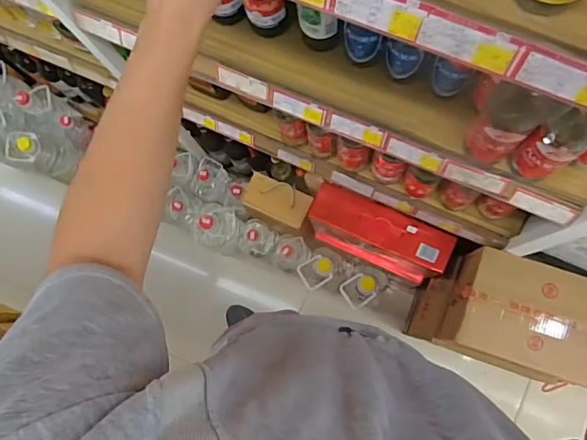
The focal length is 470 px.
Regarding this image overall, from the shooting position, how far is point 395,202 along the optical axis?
101.4 centimetres

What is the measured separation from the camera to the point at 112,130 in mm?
412

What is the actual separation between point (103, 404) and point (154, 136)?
26.5 cm

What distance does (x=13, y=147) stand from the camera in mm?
1528

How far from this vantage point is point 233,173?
1610mm

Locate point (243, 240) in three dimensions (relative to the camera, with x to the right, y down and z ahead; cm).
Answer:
(-16.7, 7.3, 154.1)

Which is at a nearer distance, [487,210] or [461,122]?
[461,122]

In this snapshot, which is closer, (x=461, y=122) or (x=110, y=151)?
(x=110, y=151)

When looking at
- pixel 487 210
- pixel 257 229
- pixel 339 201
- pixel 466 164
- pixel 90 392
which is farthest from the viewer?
pixel 257 229

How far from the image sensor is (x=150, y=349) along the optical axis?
0.307m

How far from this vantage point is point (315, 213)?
1168mm

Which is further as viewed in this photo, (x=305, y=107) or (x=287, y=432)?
(x=305, y=107)

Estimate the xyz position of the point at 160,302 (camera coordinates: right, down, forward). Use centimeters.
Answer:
(-57.7, 36.1, 198.5)

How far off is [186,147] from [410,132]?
0.916m

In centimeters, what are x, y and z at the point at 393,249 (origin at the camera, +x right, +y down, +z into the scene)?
(23.5, 7.2, 109.7)

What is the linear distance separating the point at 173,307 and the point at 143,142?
1.758m

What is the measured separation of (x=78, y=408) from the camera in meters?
0.208

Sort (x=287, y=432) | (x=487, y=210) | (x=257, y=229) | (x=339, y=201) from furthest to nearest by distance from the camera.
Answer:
1. (x=257, y=229)
2. (x=339, y=201)
3. (x=487, y=210)
4. (x=287, y=432)

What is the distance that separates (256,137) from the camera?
106.1cm

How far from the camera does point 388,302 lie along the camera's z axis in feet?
5.457

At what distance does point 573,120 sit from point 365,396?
15.02 inches

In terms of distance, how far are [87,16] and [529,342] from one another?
1023 mm

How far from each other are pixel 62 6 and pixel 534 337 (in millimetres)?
1047
